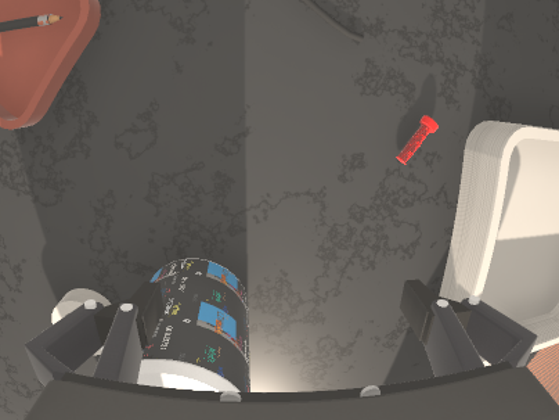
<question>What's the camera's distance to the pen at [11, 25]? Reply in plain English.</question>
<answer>Seen from the camera, the pen at [11, 25] lies at a depth of 16.3 cm.</answer>
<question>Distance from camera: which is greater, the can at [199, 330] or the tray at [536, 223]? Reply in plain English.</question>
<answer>Between the tray at [536, 223] and the can at [199, 330], the one that lies farther from the camera is the tray.</answer>
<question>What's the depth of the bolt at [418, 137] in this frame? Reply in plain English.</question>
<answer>The picture puts the bolt at [418, 137] at a depth of 21.5 cm.</answer>
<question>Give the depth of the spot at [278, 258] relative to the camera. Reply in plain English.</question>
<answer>The spot at [278, 258] has a depth from the camera of 24.1 cm.</answer>
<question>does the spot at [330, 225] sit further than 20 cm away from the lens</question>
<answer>yes</answer>
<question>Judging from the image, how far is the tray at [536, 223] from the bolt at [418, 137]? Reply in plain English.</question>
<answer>Taking depth into account, the tray at [536, 223] and the bolt at [418, 137] are 15.4 cm apart.</answer>
